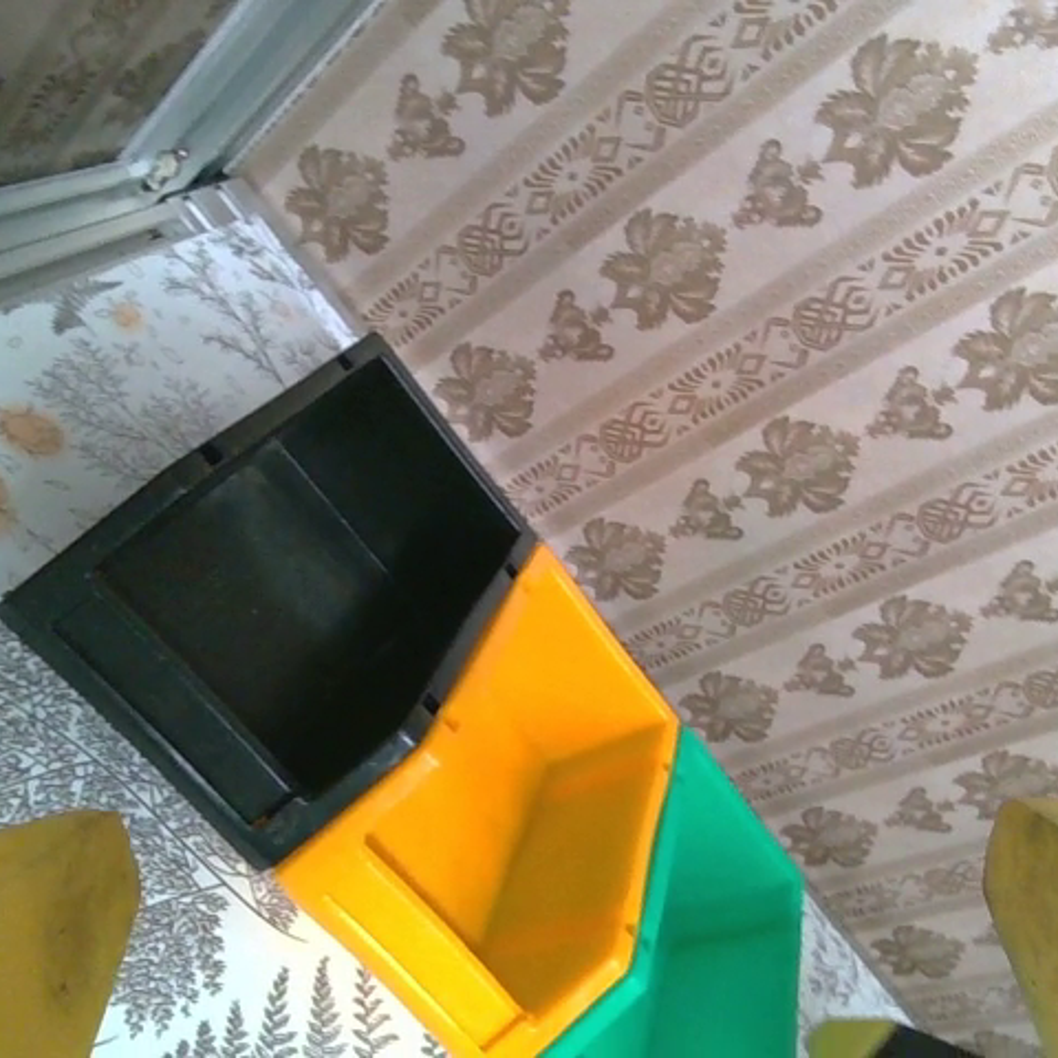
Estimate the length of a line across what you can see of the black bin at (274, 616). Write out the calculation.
True size ≈ 12.0 cm
Opposite edges: (176, 460), (408, 752)
Apparent size = √((408 − 176)² + (752 − 460)²) = 373 px
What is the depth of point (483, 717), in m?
0.436
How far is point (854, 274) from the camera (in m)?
0.449
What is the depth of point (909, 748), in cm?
59.1
